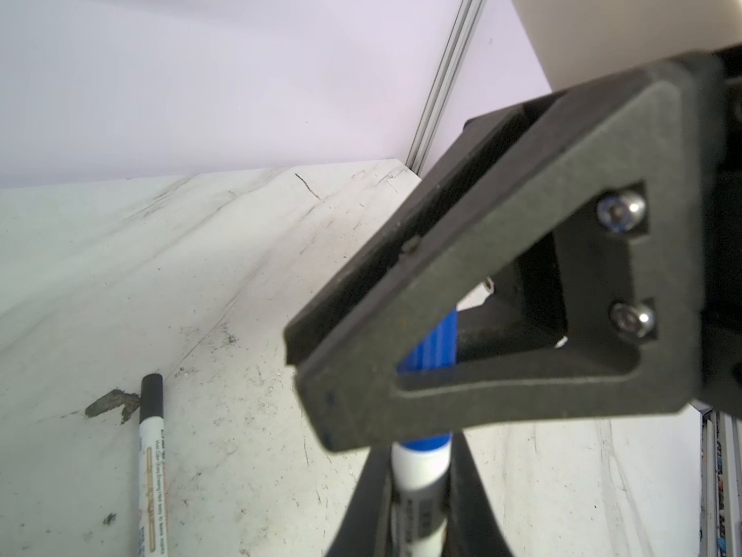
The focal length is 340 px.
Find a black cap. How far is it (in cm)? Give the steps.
Position in the image: (152, 383)
Edges: (151, 374), (151, 416)
Size in the image = 416 − 374 = 42 px
Real size ≈ 3.0 cm
Distance = focal length × real size / size in the image = 340 × 3.0 / 42 = 24.3 cm
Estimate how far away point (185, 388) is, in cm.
27.8
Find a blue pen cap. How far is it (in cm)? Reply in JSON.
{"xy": [435, 354], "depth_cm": 6.9}
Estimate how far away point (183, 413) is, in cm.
26.5
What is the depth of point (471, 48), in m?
0.679
